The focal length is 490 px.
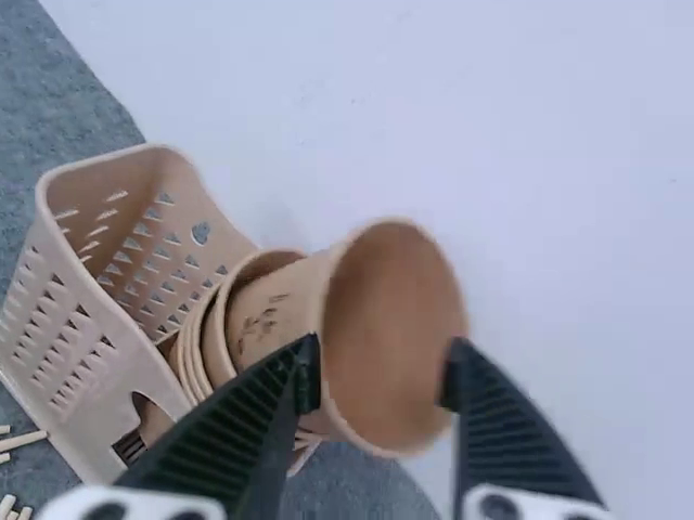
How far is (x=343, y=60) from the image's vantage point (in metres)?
0.307

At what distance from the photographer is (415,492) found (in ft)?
1.423

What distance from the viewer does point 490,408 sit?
0.099 metres

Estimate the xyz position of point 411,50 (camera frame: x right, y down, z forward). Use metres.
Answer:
(0.031, -0.124, 0.290)

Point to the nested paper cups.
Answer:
[233, 326]

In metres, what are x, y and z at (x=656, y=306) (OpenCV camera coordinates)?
(0.176, 0.027, 0.290)

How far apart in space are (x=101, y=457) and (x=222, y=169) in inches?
8.52

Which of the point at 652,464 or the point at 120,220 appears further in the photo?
the point at 652,464

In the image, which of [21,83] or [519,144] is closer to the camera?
[519,144]

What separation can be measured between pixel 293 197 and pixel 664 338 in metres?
0.261

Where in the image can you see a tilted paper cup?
(390, 304)

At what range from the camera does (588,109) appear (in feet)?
0.877

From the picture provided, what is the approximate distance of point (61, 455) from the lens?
27.6 centimetres

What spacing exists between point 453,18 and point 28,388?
31.2 cm

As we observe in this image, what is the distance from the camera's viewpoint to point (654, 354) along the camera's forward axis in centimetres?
30.3

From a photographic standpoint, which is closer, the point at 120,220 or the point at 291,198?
the point at 120,220

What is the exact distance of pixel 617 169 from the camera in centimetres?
27.1

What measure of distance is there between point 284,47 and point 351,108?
6.0cm

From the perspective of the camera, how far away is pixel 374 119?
1.030ft

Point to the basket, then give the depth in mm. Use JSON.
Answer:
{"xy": [99, 249], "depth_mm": 272}
